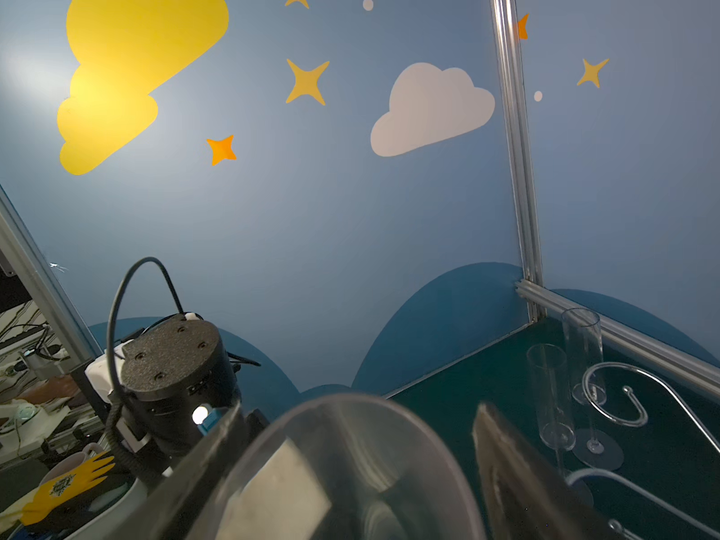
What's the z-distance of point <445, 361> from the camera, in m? 0.872 m.
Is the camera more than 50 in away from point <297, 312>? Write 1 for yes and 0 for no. 0
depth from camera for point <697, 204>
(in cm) 46.8 cm.
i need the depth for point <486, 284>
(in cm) 83.7 cm.
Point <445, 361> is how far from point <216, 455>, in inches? 33.9 in.
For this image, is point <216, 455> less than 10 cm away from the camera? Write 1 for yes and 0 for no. 1
